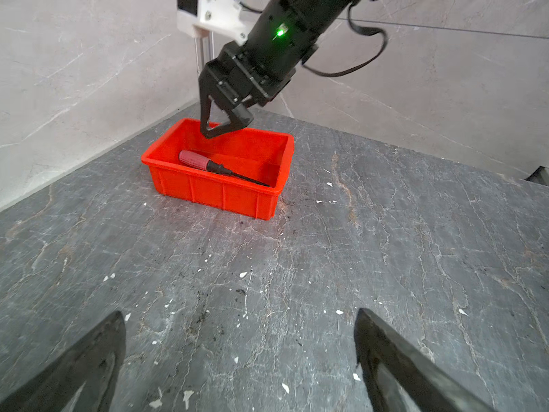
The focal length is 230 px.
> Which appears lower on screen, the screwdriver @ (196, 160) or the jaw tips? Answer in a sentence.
The jaw tips are lower in the image.
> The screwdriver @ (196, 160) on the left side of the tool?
yep
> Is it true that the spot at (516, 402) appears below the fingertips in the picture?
Yep.
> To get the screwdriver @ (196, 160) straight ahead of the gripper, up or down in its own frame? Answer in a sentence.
It's down in the gripper's frame.
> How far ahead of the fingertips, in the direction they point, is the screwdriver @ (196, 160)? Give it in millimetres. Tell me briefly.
293 mm along the approach axis.
